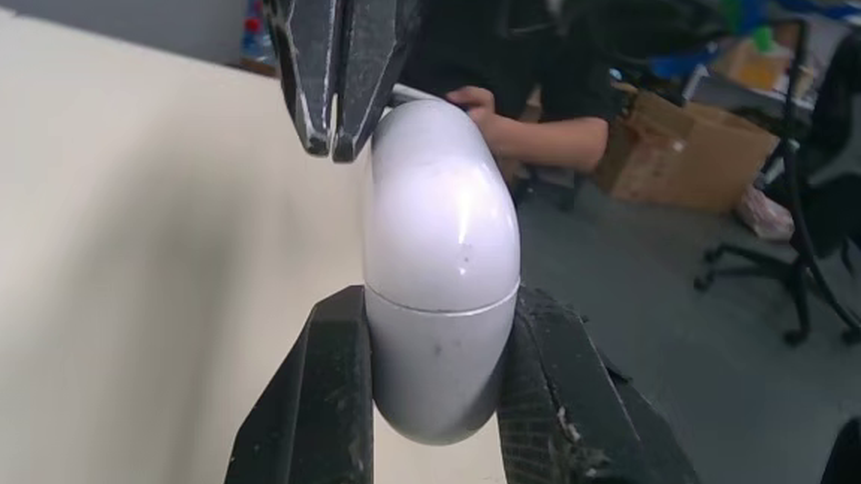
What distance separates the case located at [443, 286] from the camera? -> 6.9 centimeters.
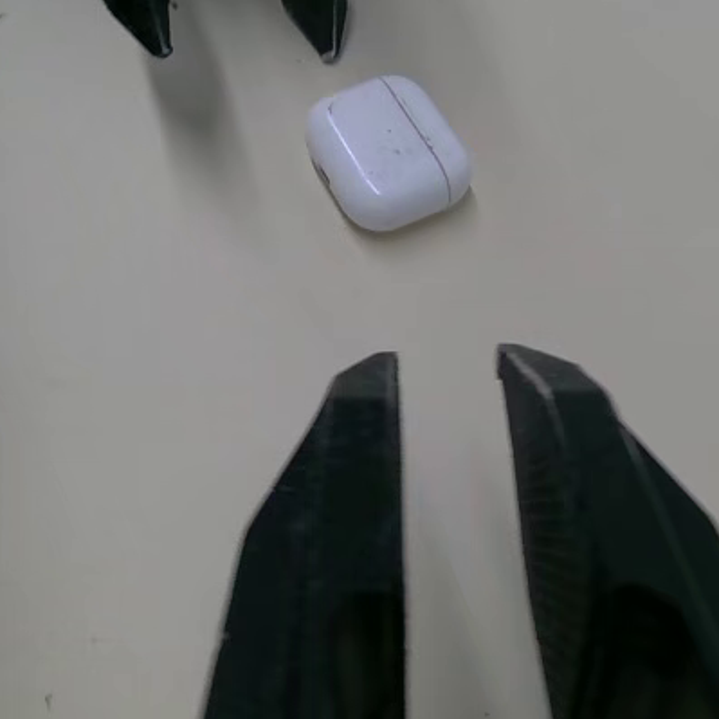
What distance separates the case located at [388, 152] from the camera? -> 21.5 centimeters.
